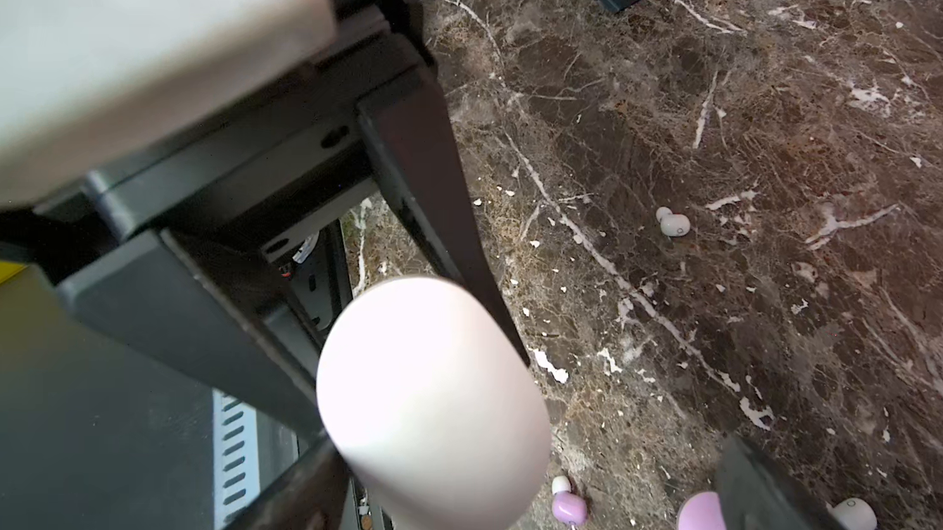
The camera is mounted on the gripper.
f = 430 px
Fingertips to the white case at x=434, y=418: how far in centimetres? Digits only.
2.3
